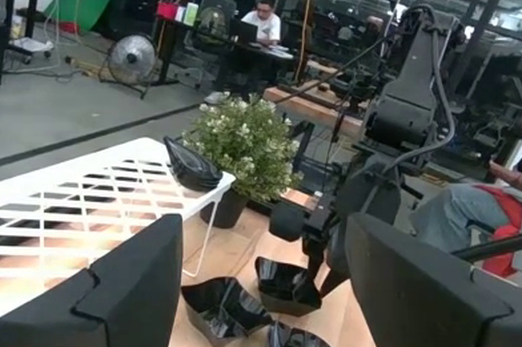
the squarish black dish @ (229, 315) width across ... 78 millimeters
range to the white lattice tray ... 385 millimeters
